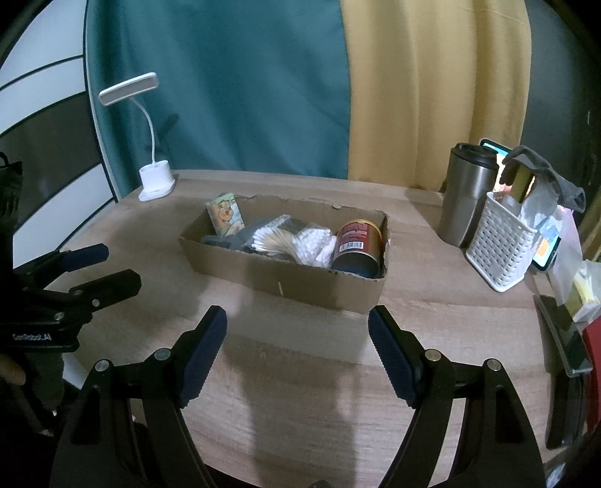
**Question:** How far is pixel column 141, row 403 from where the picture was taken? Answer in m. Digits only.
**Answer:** 0.161

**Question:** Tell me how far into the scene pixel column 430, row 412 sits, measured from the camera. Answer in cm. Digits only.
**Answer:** 4.5

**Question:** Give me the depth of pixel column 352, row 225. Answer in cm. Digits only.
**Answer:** 27.0

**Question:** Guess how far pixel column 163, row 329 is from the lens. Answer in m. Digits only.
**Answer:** 0.240

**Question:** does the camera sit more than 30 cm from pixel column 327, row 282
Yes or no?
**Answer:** No.

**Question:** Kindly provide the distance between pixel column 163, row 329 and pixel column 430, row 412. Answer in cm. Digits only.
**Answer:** 29.0

